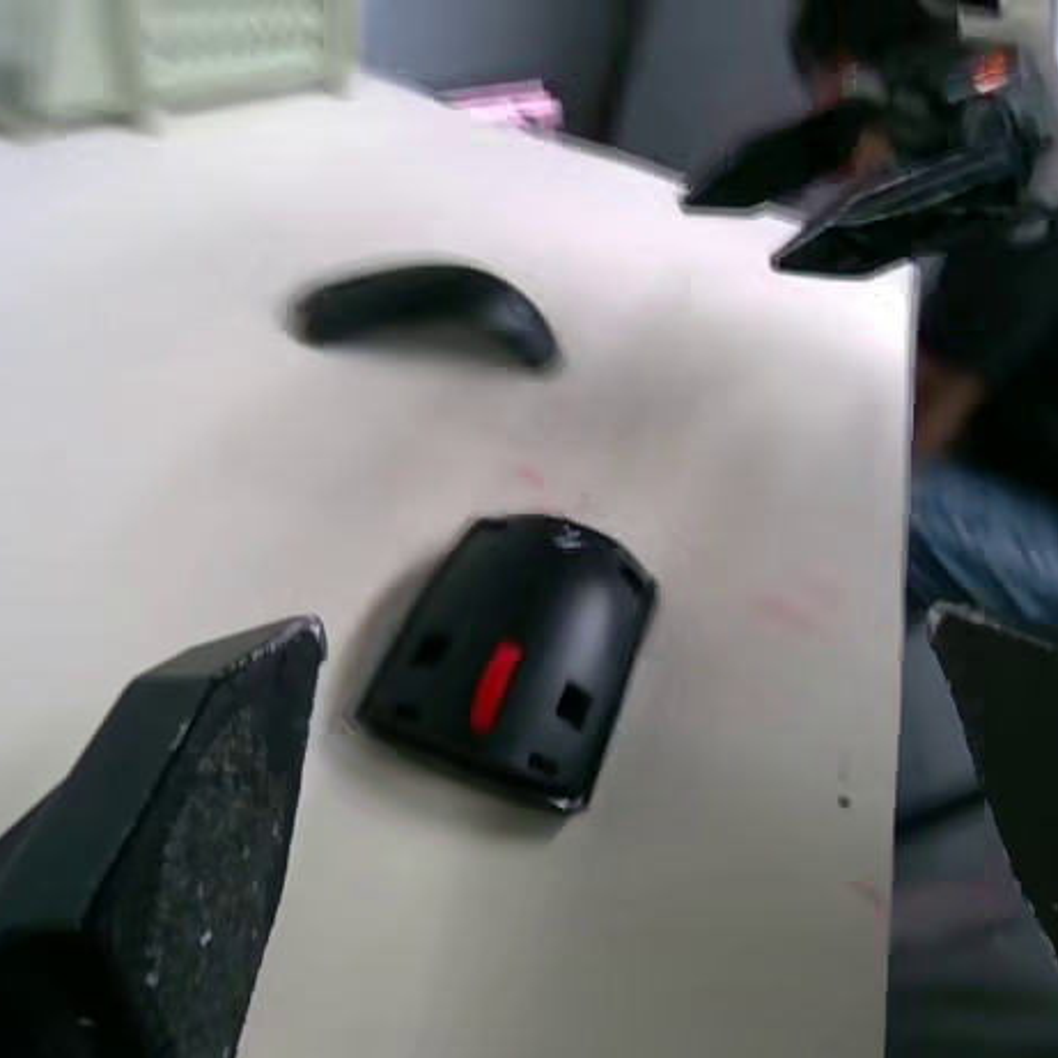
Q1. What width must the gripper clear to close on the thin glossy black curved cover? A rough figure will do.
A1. about 5 cm

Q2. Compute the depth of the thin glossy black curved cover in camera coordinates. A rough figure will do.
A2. about 20 cm

